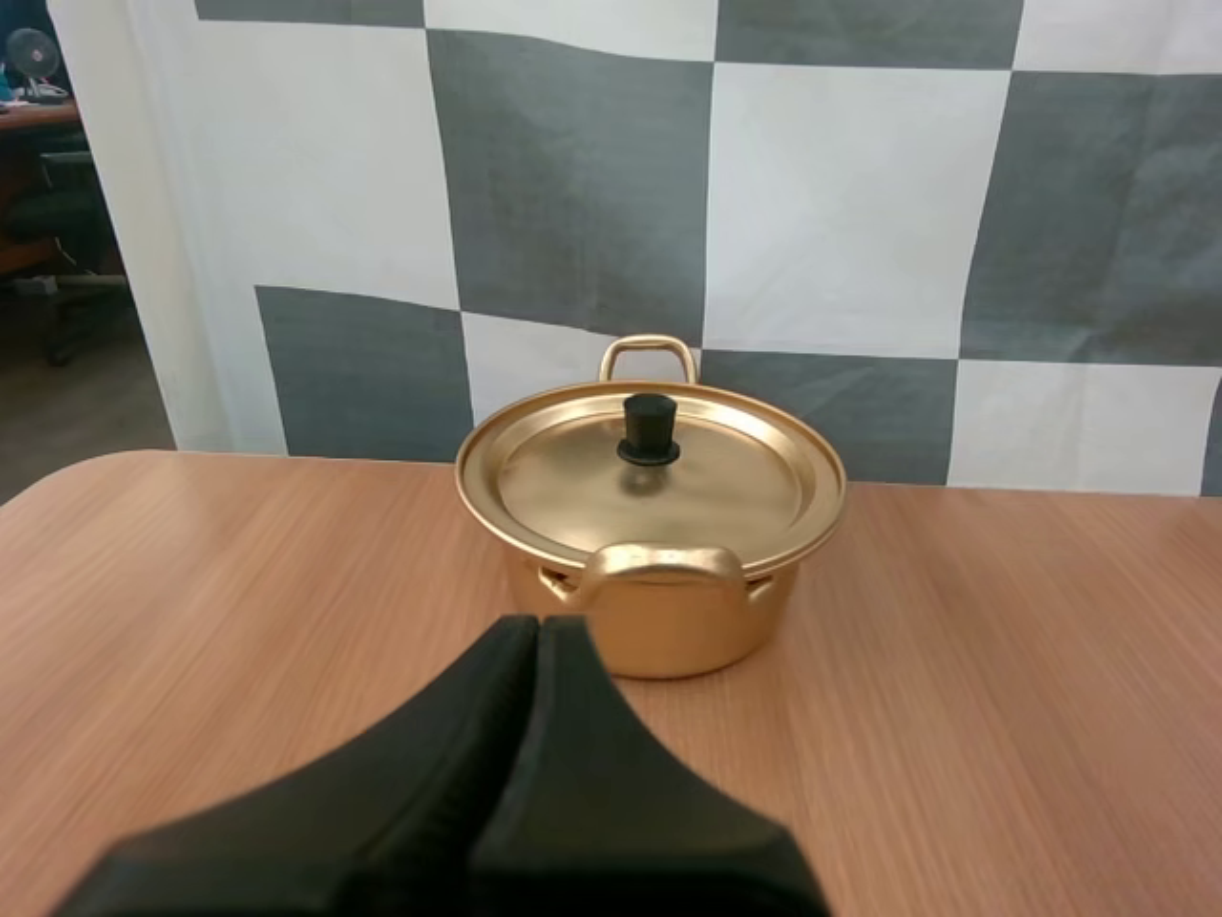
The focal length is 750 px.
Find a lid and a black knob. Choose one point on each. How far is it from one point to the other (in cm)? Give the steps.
Lid: at (579, 469), depth ≈ 32.8 cm
Black knob: at (646, 444), depth ≈ 32.4 cm
Difference across the image ≈ 3.1 cm
Depth difference = 32.8 - 32.4 = 0.4 cm
Distance = sqrt(difference across the image^2 + depth difference^2) = sqrt(3.1^2 + 0.4^2) = 3.1 cm
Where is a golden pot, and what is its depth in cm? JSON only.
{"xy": [659, 514], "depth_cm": 29.4}
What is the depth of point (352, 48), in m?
0.411
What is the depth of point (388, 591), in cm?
36.2
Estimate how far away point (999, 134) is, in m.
0.404
